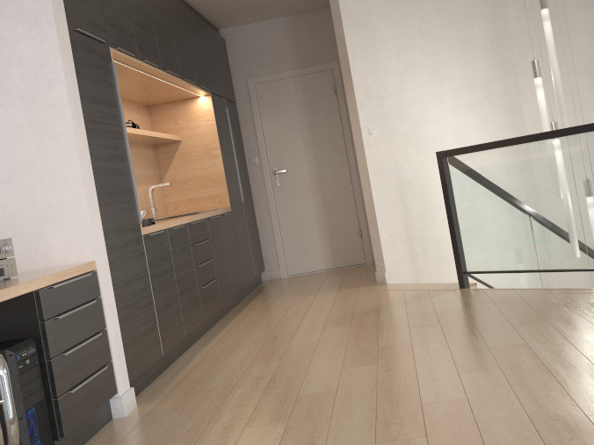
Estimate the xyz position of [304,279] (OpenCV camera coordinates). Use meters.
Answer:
(0.07, 0.57, 7.79)

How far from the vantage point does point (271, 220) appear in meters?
8.20

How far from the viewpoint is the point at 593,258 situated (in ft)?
15.9

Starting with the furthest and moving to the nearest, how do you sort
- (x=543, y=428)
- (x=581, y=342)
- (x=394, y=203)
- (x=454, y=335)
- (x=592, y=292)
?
(x=394, y=203), (x=592, y=292), (x=454, y=335), (x=581, y=342), (x=543, y=428)

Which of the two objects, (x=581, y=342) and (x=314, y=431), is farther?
(x=581, y=342)

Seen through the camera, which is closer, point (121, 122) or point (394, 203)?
point (121, 122)

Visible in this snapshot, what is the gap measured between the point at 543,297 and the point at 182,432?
8.31 feet

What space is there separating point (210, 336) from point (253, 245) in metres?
2.42

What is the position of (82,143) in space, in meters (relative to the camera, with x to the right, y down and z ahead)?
(-1.04, -0.38, 3.73)

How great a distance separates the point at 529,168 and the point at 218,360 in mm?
2331

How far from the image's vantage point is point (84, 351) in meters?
3.40

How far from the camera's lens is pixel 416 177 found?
6.83 m

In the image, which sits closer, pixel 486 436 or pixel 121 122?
pixel 486 436

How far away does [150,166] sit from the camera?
6.81 meters

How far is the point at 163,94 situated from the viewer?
6.43m

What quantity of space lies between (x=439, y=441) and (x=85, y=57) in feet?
8.45

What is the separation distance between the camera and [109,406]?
12.1 ft

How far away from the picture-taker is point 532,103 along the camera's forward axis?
7833mm

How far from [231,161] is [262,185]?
0.86 m

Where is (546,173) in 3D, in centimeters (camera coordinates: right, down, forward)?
(159, -32, 499)

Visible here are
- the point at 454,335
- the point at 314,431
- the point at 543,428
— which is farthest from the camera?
the point at 454,335

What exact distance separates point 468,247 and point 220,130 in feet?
8.72

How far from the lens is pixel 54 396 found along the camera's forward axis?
3088 millimetres
